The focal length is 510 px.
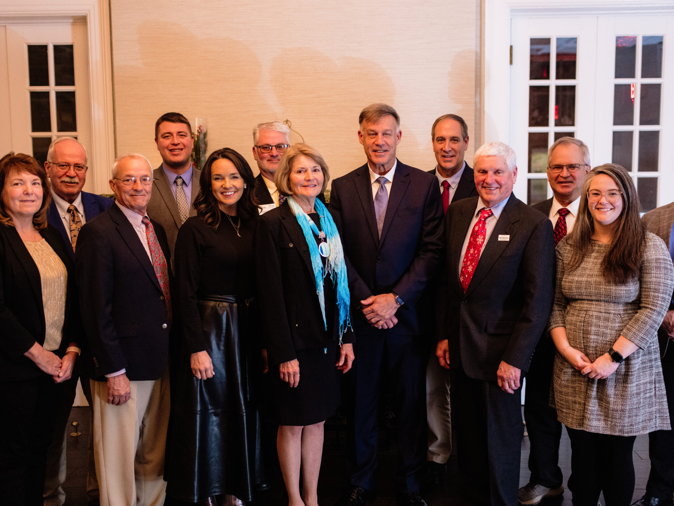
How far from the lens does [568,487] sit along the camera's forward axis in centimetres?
251

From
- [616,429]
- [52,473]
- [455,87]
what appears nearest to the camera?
[616,429]

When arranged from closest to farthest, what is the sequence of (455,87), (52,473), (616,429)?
(616,429)
(52,473)
(455,87)

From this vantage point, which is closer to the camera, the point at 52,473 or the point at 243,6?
the point at 52,473

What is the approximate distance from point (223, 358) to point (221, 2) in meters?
2.98

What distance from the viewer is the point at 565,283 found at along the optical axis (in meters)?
2.30

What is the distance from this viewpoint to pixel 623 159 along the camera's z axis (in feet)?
13.5

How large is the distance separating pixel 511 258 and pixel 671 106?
282cm

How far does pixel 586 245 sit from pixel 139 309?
206 cm

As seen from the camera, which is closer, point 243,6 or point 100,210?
point 100,210

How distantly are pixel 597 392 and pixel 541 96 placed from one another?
8.93 feet

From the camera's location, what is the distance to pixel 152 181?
2458mm

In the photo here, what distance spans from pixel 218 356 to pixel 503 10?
336cm

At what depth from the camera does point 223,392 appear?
7.91ft

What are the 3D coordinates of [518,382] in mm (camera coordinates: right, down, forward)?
(829, 590, 2297)

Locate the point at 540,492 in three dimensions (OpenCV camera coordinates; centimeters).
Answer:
(111, 130, 274)

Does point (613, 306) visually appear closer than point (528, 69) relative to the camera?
Yes

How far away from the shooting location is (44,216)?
2.41 meters

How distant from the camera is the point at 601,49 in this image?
13.1 feet

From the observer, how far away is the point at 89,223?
2.33 m

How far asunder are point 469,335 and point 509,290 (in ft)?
0.92

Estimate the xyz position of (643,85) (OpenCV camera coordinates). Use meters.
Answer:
(2.47, -1.35, 4.03)

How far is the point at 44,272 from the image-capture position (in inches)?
91.1
